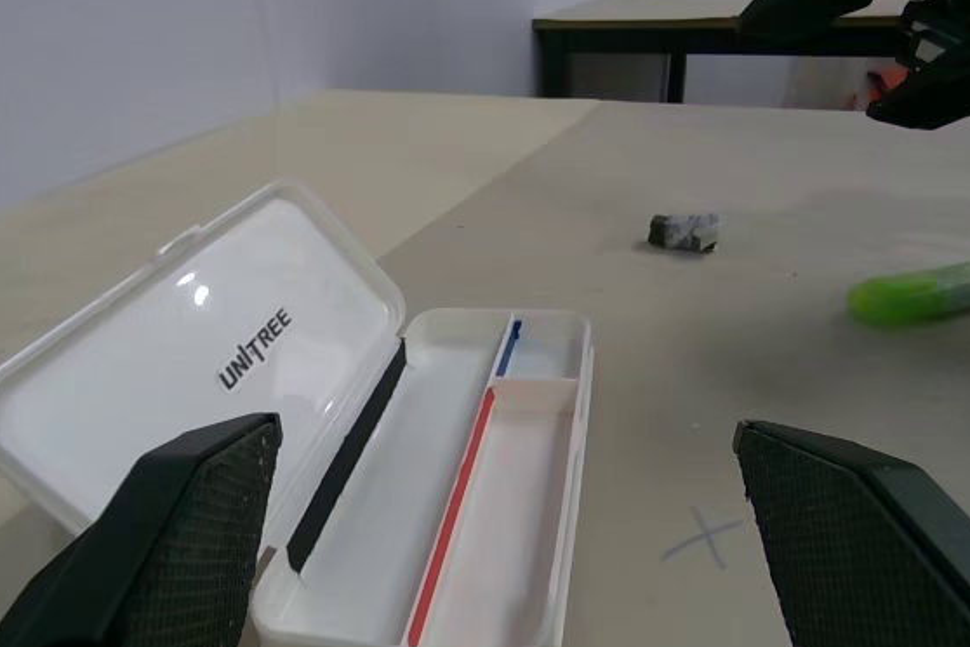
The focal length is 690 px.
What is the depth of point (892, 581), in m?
0.067
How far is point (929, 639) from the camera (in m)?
0.062
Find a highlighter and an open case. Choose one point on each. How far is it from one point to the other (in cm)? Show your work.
Highlighter: at (937, 289), depth ~ 31.3 cm
Open case: at (431, 501), depth ~ 24.0 cm
Gap across the image ~ 24.7 cm
Depth gap = 31.3 - 24.0 = 7.3 cm
Total distance = sqrt(gap across the image**2 + depth gap**2) = sqrt(24.7**2 + 7.3**2) = 25.8 cm
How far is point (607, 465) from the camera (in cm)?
24.7
